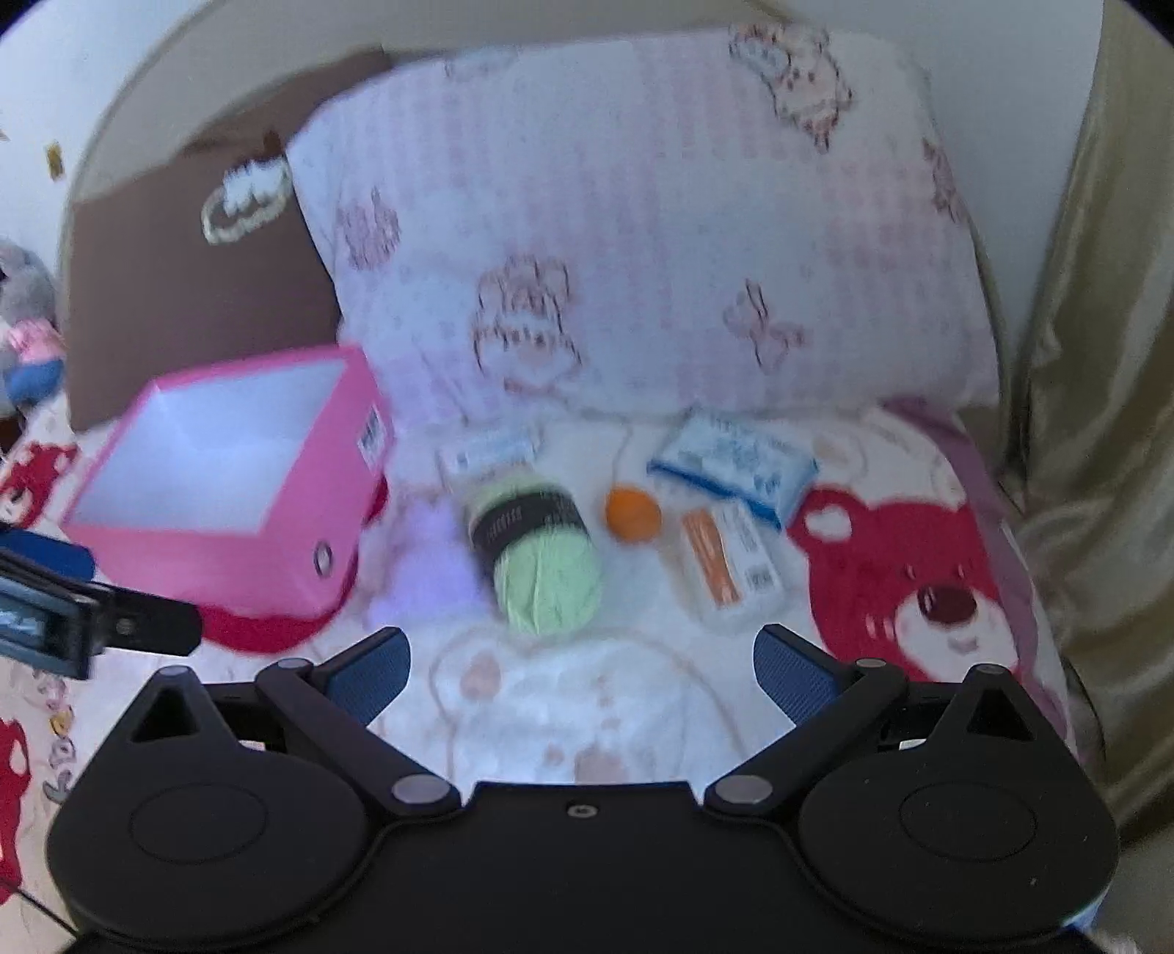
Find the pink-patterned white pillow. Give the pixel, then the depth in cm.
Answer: (646, 243), 43 cm
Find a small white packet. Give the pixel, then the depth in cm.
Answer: (489, 450), 46 cm
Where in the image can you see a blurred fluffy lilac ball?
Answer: (426, 558)
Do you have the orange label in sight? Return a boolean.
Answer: True
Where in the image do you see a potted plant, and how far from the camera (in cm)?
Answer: I don't see any potted plant in this image.
